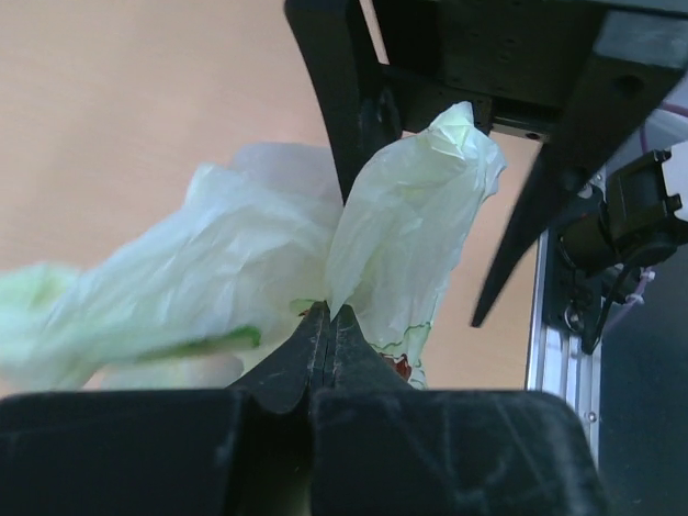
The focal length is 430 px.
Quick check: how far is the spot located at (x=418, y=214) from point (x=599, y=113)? about 0.054 m
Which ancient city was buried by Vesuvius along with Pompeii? Herculaneum was also buried by the eruption of Mount Vesuvius in AD 79.
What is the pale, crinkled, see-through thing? It looks like a thin plastic bag or a sheet of thin wrapping, white with a green tint.
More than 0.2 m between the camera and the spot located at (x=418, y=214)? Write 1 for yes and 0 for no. 0
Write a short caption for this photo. A black gripper closes on a crumpled, pale green-white piece of thin material.
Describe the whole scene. Dark gripper fingers at the bottom are pinching a crumpled, translucent whitish-green material over a plain tan surface. Another black, pronged device reaches in from the top. On the right there is a metal rail with a black device and cables beside a dark grey area.
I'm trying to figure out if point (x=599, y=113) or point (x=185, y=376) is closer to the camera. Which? point (x=599, y=113)
